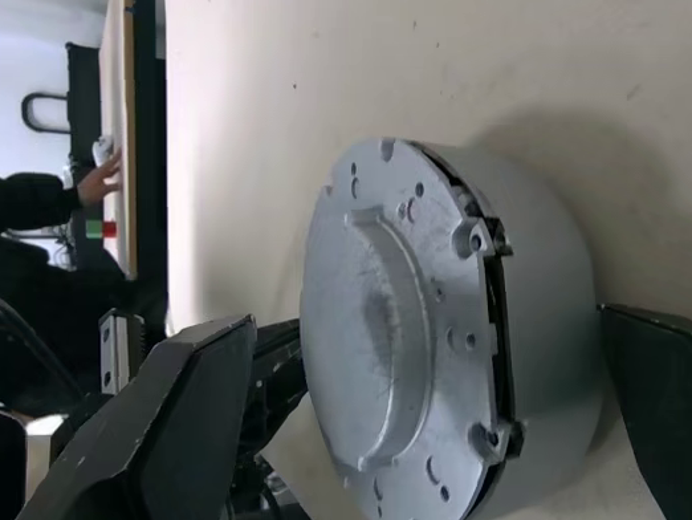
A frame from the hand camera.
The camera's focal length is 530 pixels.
the spot at pixel 342,171-the spot at pixel 655,200 closer to camera: The spot at pixel 655,200.
Distance (the spot at pixel 655,200, the lid at 373,337): 0.061 m.
deeper of the lid at 373,337 and the spot at pixel 472,85: The spot at pixel 472,85.
d(the spot at pixel 587,277, the spot at pixel 493,247): 0.023 m.
